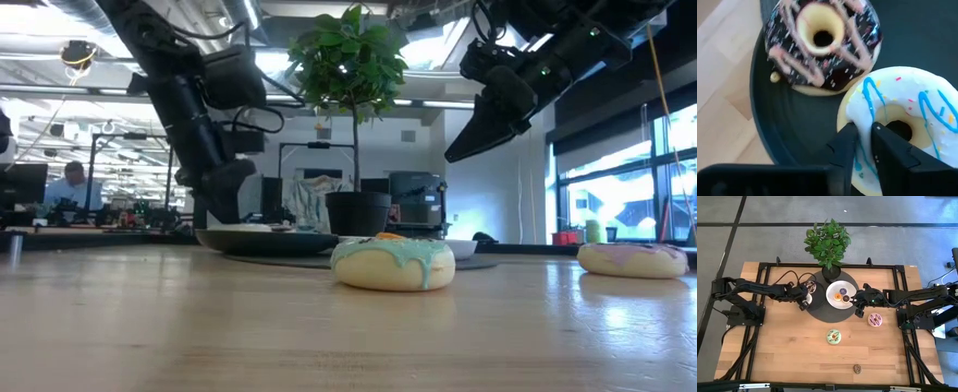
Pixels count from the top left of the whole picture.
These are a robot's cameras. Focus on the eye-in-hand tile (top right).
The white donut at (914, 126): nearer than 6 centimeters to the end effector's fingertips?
yes

